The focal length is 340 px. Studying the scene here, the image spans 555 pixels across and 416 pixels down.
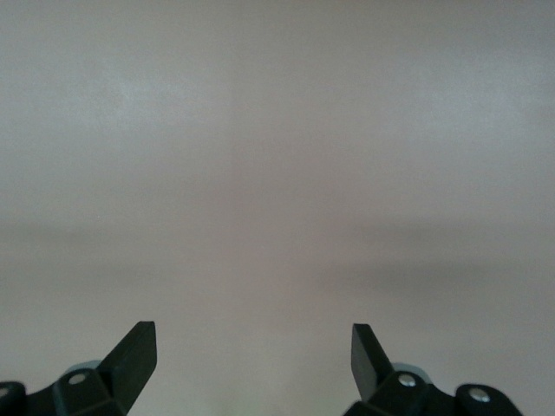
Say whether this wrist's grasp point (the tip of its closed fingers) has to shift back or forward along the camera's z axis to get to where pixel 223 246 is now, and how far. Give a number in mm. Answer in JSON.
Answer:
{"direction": "forward", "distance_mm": 402}

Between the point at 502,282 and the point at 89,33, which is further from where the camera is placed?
the point at 502,282

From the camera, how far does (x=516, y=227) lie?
0.557 metres

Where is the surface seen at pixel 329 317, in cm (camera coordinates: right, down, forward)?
(8.8, 19.0, 58.8)

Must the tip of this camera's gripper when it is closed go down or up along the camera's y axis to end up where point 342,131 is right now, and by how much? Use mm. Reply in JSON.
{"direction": "up", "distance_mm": 183}

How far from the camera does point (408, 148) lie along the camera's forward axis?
1.756ft

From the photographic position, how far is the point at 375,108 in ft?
1.721

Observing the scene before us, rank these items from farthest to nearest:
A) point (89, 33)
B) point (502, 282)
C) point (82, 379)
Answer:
point (502, 282) → point (89, 33) → point (82, 379)

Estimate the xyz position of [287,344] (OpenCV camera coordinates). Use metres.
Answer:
(0.014, 0.241, 0.598)

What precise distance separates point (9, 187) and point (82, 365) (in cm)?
33.7

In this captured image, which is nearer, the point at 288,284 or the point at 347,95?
the point at 347,95

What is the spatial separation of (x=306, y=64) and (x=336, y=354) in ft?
1.628

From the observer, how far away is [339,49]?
1.671 feet

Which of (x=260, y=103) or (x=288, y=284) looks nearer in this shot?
(x=260, y=103)

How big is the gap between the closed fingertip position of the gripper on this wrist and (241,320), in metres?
0.450

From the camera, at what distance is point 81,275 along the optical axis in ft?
1.887

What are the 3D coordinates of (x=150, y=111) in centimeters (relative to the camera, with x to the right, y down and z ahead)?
(-20.4, -15.5, 52.6)

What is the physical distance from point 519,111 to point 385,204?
9.92 inches

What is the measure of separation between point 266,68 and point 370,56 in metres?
0.160

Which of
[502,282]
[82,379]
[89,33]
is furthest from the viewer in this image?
[502,282]

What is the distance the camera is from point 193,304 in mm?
584

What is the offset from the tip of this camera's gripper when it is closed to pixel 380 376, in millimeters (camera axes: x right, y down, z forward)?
(45, -3, -51)

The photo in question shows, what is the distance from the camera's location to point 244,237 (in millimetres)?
562

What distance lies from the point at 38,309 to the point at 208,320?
0.988ft

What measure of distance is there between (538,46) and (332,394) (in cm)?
67.0

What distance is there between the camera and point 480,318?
23.08 inches

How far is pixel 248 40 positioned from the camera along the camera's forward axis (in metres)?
0.507
